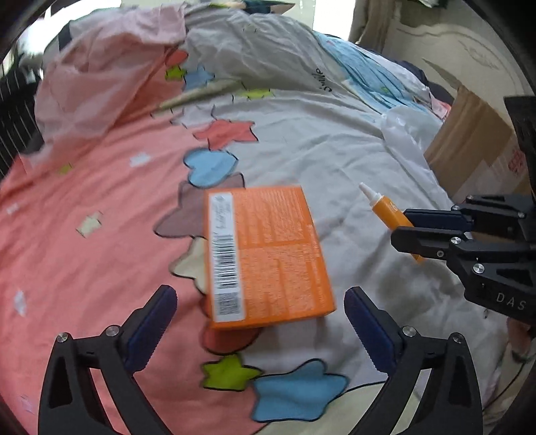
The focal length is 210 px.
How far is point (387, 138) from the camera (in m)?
0.240
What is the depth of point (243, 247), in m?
0.129
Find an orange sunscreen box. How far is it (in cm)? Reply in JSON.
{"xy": [267, 275], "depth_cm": 12.0}
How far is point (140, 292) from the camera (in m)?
0.131
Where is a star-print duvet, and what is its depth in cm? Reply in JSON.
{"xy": [101, 224], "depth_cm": 15.9}
